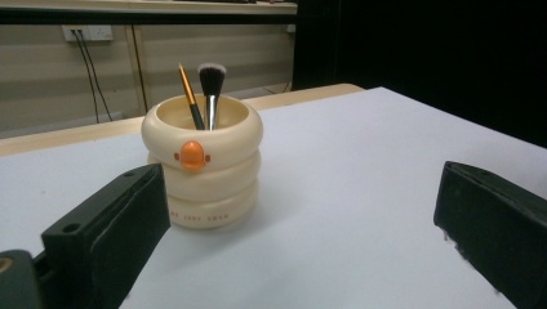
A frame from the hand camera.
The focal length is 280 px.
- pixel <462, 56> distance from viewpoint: 98.2 centimeters
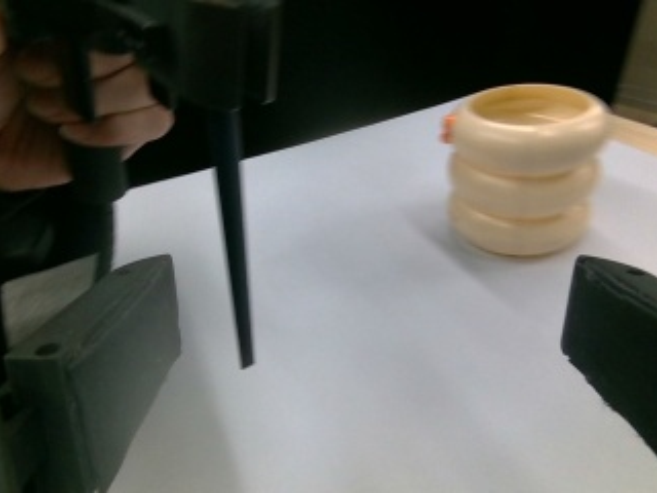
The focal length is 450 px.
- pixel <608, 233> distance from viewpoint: 32.7 centimeters
